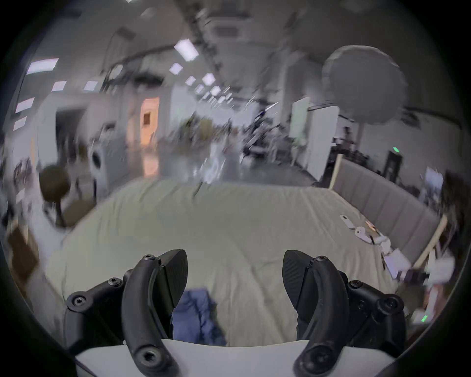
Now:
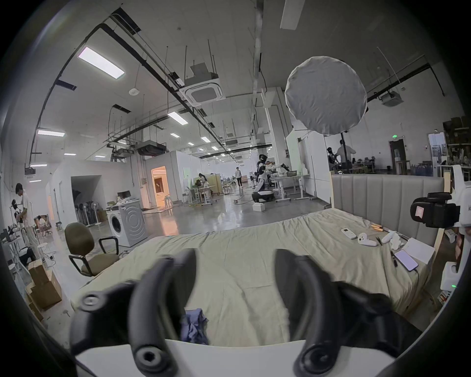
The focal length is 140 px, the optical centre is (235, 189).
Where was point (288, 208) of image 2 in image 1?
[275, 171]
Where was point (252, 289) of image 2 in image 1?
[260, 264]
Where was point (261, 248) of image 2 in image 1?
[263, 213]
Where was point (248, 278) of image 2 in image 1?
[254, 249]
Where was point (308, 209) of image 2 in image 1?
[297, 179]
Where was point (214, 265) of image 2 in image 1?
[212, 225]
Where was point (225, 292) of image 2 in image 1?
[230, 264]
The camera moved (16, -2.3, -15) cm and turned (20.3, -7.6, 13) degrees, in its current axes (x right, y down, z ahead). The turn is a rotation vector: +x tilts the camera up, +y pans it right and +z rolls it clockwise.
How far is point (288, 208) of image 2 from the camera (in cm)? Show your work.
Match in image 1: (275, 171)
Lens distortion: small
Corrected for the turn = (275, 171) rotated by (-20.3, 7.6, -13) degrees = (297, 210)
Disparity in x = 297 - 288 = 9 px, too small to triangulate
Depth by eye ≈ 330.1 cm
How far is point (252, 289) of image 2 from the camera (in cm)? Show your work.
Match in image 1: (260, 264)
Lens distortion: too large to triangulate
Depth by eye ≈ 48.9 cm
